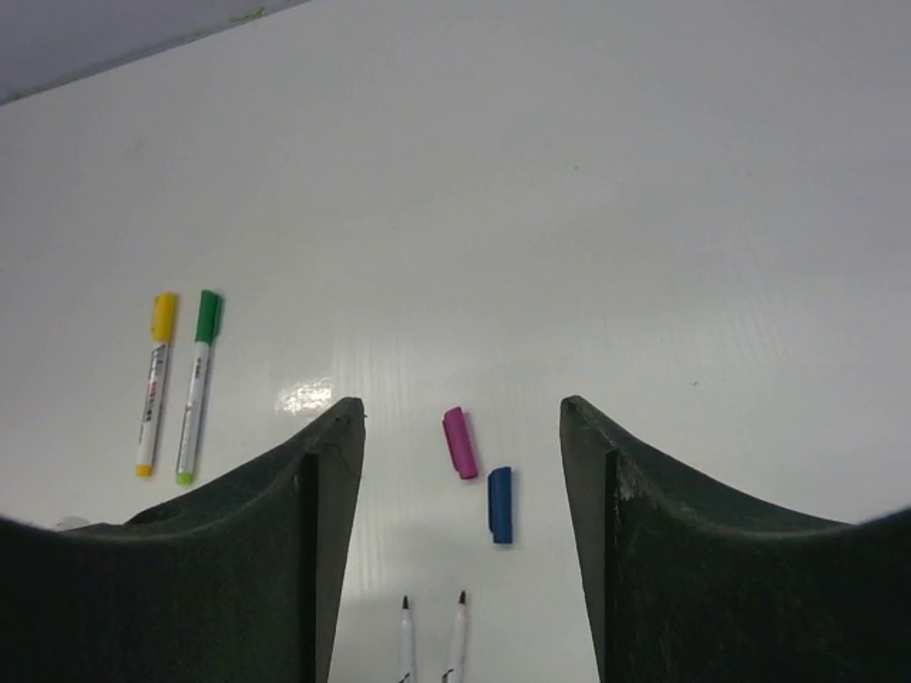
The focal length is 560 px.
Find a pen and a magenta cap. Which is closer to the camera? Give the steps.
Pen: at (209, 302), depth: about 41.7 cm
Magenta cap: at (453, 419), depth: about 33.2 cm
Depths: 33.2 < 41.7
Closer to the camera: magenta cap
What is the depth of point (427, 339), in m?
0.365
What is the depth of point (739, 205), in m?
0.334
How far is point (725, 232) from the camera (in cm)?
33.1
